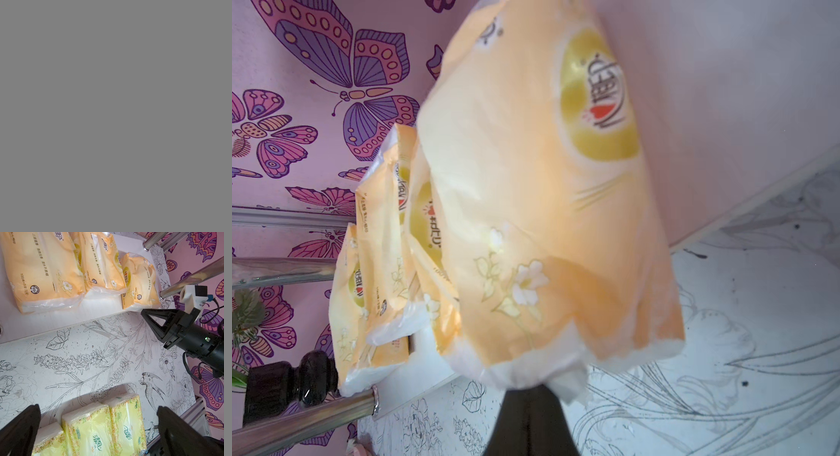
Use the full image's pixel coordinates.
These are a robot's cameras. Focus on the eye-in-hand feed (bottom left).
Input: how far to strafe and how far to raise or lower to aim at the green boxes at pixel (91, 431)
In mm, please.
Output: Along its own axes, the gripper should go toward the green boxes at pixel (91, 431) by 16 mm left and 172 mm down.
